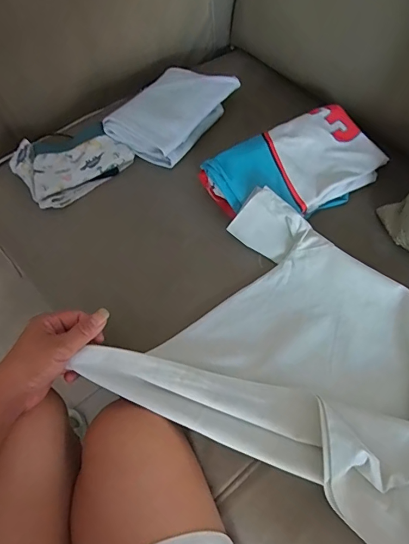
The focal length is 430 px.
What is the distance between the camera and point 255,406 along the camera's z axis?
464 millimetres

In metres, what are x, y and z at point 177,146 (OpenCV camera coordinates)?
(-0.040, -0.186, 0.627)

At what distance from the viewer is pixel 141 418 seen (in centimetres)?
43.7

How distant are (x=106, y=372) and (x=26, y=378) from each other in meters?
0.08

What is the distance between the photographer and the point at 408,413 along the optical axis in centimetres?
45.9

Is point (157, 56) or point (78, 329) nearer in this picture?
point (78, 329)

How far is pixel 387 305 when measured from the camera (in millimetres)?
520

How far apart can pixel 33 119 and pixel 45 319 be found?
38.3 centimetres

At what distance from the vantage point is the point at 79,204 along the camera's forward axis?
2.045 feet

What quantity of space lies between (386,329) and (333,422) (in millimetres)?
149

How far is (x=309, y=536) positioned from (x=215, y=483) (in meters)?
0.10

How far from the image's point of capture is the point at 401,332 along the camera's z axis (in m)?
0.50

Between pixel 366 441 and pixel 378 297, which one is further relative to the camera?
pixel 378 297

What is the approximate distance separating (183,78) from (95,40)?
0.14 meters

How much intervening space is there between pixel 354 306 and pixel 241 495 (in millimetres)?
256

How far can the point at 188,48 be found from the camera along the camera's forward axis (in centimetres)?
77.5

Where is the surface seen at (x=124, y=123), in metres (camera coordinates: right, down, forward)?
(-0.119, -0.221, 0.631)

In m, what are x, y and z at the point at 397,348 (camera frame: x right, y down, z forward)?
(0.226, 0.090, 0.497)

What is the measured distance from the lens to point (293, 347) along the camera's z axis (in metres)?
0.51

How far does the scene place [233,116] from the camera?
2.303 feet

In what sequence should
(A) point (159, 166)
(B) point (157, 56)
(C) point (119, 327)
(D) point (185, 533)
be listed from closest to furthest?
(D) point (185, 533) → (C) point (119, 327) → (A) point (159, 166) → (B) point (157, 56)

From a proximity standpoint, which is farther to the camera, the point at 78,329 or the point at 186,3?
the point at 186,3

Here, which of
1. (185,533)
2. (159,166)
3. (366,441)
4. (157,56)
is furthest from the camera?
(157,56)
